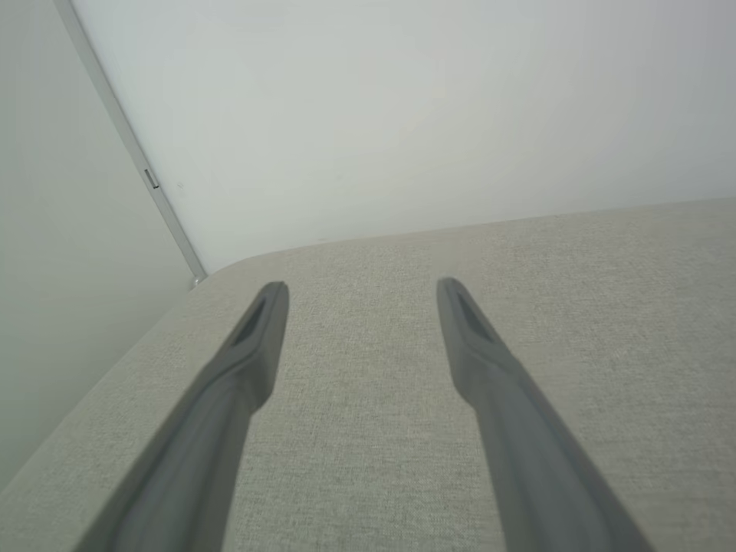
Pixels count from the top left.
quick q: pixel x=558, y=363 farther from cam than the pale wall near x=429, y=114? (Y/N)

N

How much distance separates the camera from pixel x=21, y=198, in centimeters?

49.2

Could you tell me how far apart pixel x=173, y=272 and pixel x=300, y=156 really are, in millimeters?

345

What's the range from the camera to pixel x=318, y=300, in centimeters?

37.3

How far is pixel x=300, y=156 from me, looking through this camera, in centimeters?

63.0

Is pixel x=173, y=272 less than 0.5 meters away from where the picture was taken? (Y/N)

N

